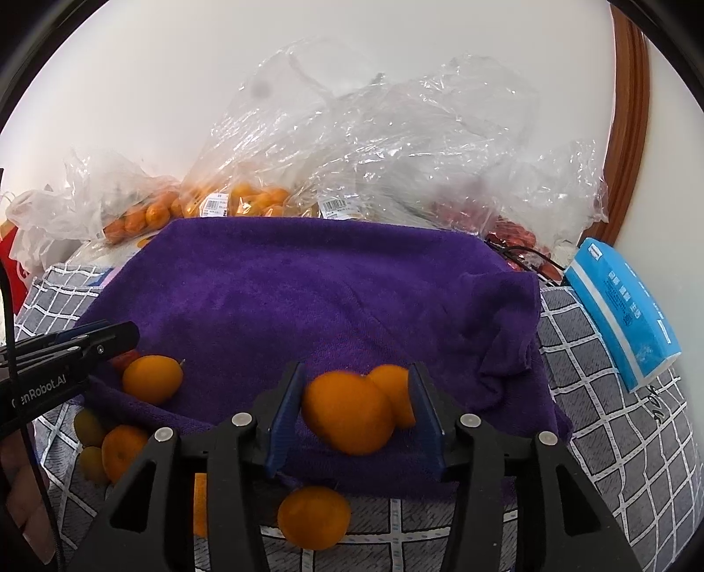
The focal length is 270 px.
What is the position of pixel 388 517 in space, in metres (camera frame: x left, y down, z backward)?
(-0.015, 0.107, -0.101)

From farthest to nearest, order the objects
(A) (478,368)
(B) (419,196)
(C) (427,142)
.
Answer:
1. (B) (419,196)
2. (C) (427,142)
3. (A) (478,368)

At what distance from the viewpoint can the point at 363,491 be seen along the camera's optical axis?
0.10 m

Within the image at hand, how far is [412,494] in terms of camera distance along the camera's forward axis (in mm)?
103

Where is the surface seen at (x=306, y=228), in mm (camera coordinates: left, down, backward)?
(48, -67, -248)

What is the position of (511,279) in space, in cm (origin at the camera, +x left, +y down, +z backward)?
(-10.8, -1.4, -16.8)

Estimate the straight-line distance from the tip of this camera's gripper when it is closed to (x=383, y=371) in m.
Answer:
0.01

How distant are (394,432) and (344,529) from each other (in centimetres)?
5.9

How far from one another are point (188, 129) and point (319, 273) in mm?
349

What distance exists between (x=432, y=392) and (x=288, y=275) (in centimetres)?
17.4

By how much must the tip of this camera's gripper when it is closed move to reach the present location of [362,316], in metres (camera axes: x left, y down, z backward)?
(-0.003, -0.024, -0.068)

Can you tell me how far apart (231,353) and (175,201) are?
309 mm

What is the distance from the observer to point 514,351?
138mm

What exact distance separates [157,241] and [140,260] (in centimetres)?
3.1

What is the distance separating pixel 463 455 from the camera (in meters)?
0.06

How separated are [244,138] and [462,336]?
1.073ft

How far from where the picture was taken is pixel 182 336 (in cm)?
17.2

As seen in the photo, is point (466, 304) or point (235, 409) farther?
point (466, 304)

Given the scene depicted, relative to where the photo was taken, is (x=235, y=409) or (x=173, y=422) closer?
(x=173, y=422)

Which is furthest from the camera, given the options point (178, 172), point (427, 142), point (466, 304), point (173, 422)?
point (178, 172)

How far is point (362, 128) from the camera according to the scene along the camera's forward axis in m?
0.25

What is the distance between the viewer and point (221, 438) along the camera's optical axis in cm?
6.3

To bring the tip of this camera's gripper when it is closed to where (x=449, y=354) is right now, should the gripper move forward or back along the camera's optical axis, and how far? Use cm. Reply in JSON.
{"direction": "forward", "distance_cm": 4.5}

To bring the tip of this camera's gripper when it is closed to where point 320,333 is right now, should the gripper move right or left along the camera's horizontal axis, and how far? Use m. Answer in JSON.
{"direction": "left", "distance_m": 0.027}

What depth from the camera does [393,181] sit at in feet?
0.81

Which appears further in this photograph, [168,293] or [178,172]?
[178,172]

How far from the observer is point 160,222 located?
30.9cm
